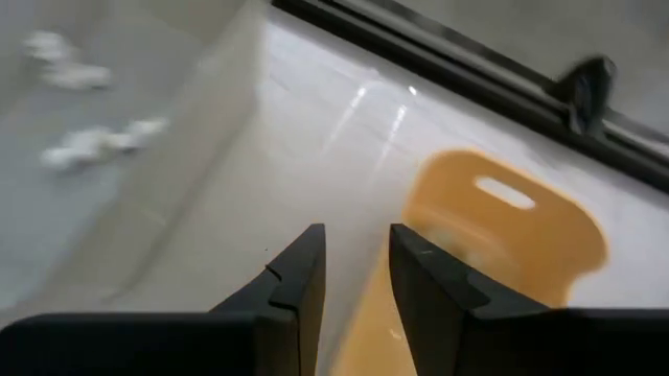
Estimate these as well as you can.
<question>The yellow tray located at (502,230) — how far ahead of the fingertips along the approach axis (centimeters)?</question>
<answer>8.5</answer>
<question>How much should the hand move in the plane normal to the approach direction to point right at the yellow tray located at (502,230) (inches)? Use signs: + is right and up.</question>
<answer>(3.6, -1.6)</answer>
